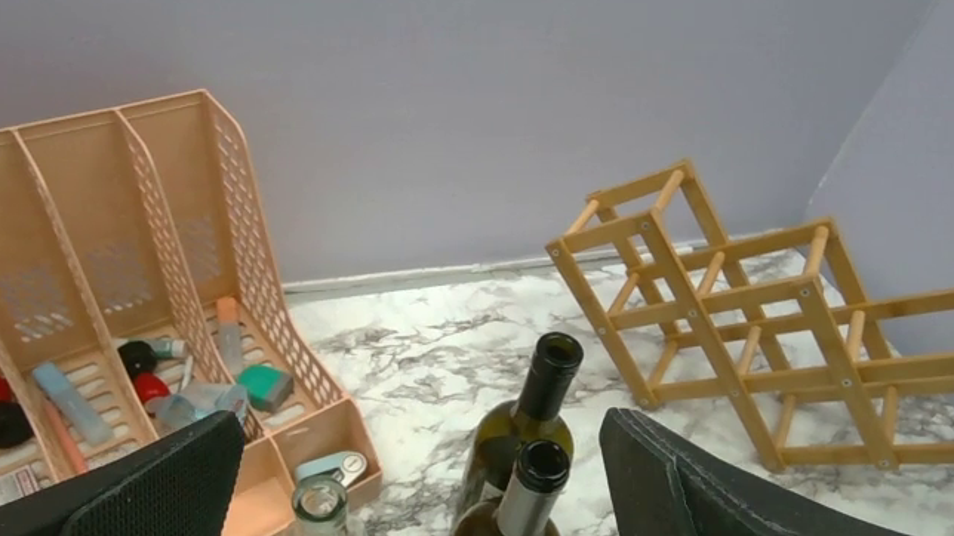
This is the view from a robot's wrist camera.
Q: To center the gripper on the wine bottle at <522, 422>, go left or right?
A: right
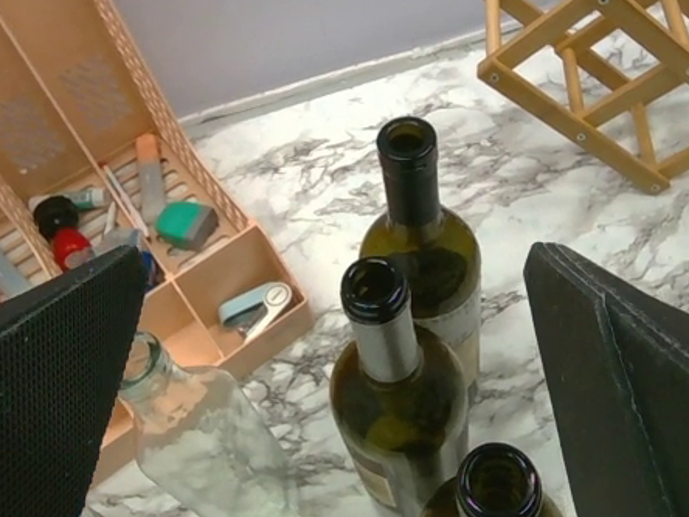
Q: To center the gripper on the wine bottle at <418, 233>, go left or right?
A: right
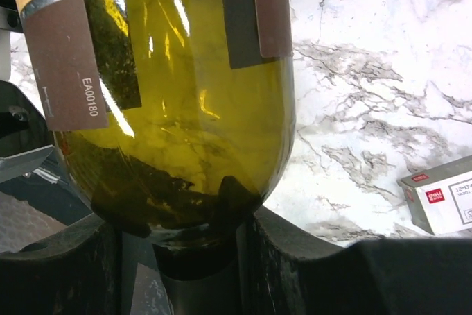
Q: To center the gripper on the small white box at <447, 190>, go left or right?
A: right
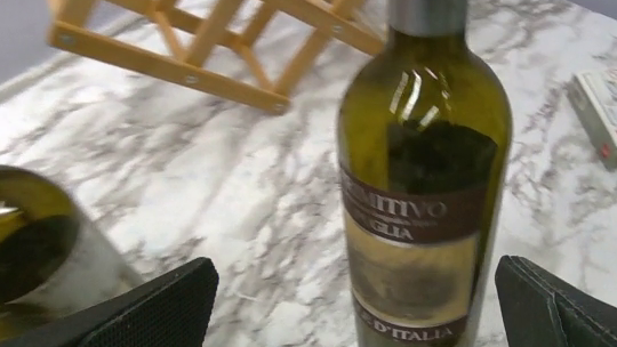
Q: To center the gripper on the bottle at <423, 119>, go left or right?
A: right
